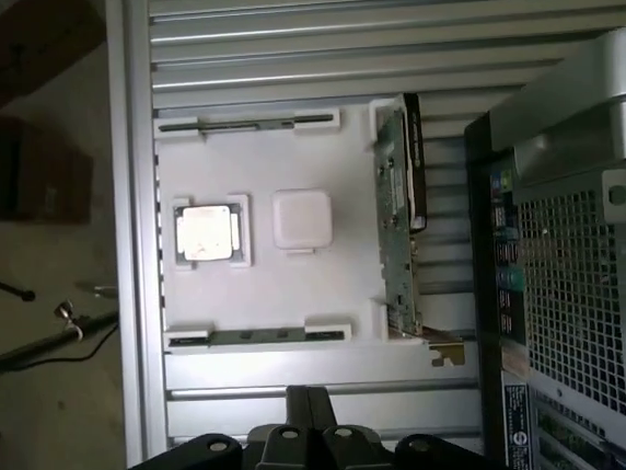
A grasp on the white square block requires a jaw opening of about 0.028 m.
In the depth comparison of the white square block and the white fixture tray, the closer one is the white square block.
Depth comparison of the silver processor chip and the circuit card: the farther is the silver processor chip.
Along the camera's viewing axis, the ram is 0.337 m out.
